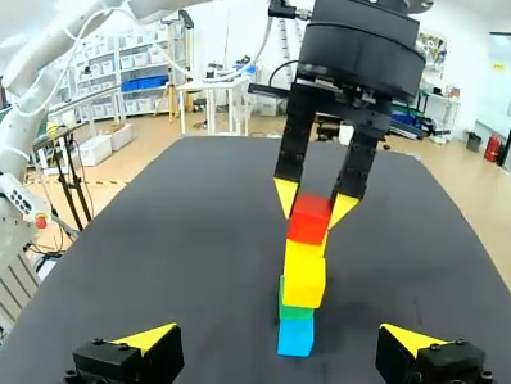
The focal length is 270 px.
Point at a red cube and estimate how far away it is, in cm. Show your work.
Location: (311, 211)
Endpoints: (304, 242), (315, 196)
Size in the image = √((315 − 304)² + (242 − 196)²) = 47 px
Physical size ≈ 4.1 cm
Distance = focal length × physical size ÷ size in the image = 270 × 4.1 ÷ 47 = 23.6 cm
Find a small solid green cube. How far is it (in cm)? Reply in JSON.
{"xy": [288, 312], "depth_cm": 23.1}
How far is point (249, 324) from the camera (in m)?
0.264
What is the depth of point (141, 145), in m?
2.756
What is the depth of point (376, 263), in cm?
34.8
